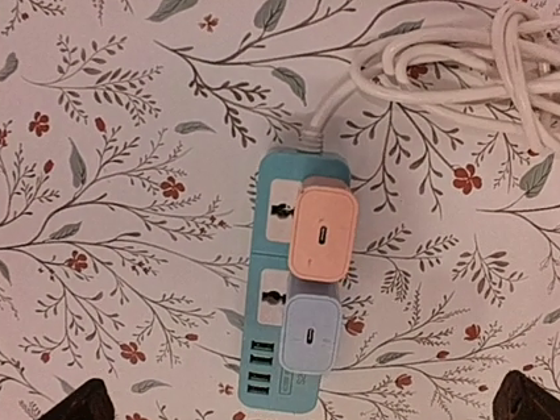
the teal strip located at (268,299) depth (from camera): 25 cm
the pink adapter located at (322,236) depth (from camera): 20 cm
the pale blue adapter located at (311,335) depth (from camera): 21 cm
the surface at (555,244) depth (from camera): 26 cm
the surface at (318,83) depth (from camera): 25 cm
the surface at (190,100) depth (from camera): 26 cm
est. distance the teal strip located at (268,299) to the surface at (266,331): 2 cm
